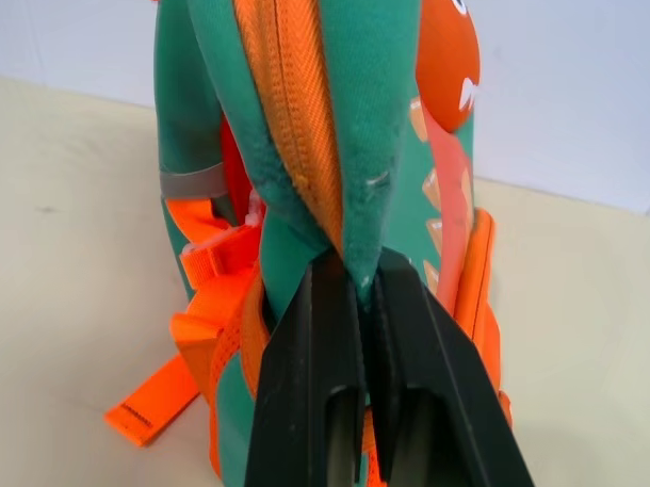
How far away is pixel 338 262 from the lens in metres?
0.075

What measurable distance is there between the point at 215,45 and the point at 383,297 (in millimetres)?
57

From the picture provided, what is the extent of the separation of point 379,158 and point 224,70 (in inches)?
1.40

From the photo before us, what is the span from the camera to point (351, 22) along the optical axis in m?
0.070

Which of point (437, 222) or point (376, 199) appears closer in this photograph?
point (376, 199)

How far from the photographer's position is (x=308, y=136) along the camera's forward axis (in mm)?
74

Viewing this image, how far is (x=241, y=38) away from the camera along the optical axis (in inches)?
3.02

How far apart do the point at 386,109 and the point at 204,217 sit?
0.425ft

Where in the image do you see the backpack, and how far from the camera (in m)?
[299, 111], 0.074 m

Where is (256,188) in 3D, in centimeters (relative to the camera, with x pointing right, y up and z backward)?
(-1.4, 1.2, -8.7)

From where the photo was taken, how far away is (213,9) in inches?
3.09

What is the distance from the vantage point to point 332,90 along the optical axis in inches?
2.82

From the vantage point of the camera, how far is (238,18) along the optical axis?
7.6 cm

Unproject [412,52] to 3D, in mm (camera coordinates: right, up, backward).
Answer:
(16, 34, -75)

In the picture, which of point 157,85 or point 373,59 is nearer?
point 373,59

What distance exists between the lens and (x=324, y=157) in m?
0.073

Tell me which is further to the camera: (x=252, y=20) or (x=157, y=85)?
(x=157, y=85)
